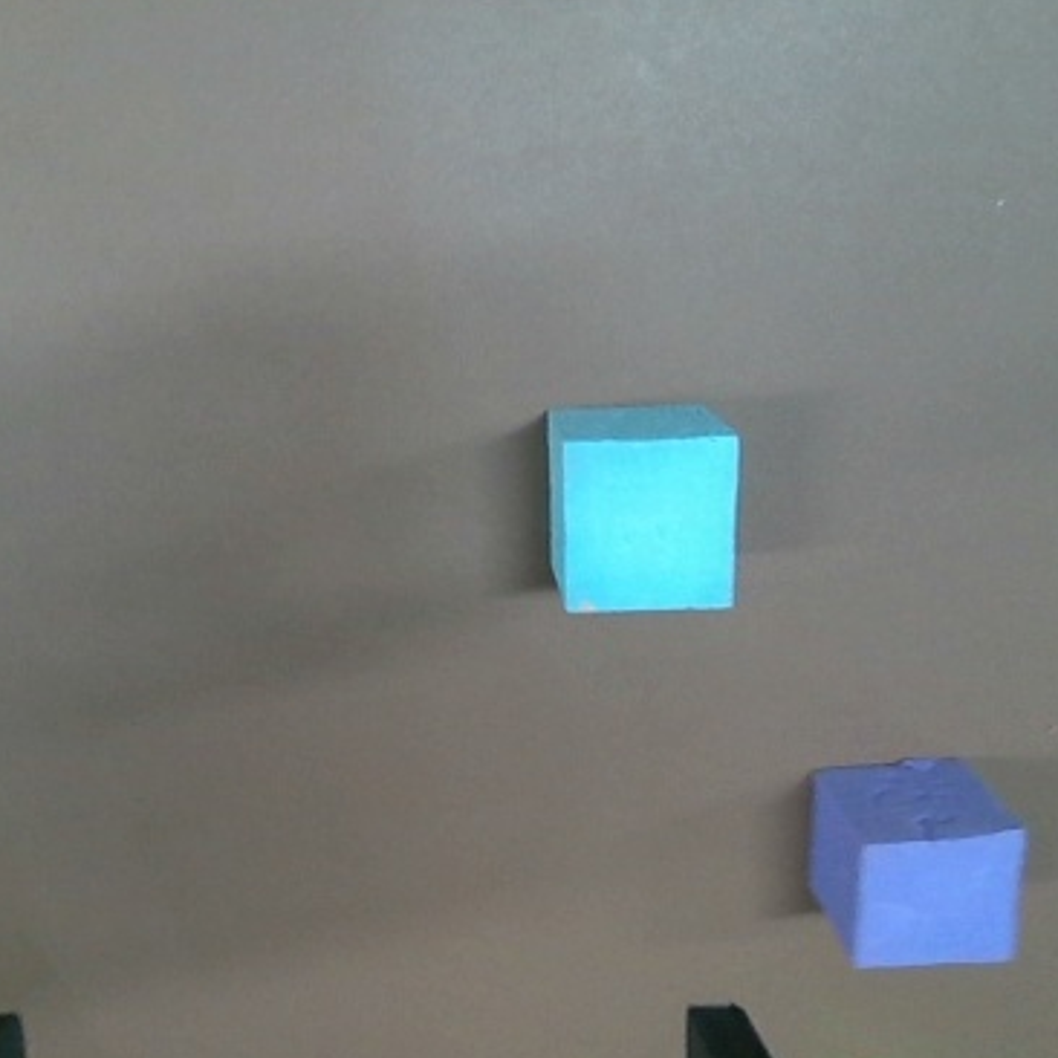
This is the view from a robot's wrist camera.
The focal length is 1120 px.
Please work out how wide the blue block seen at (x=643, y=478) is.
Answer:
Looks like 2.4 in.
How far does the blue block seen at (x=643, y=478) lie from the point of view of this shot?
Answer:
The depth is 14.5 in.
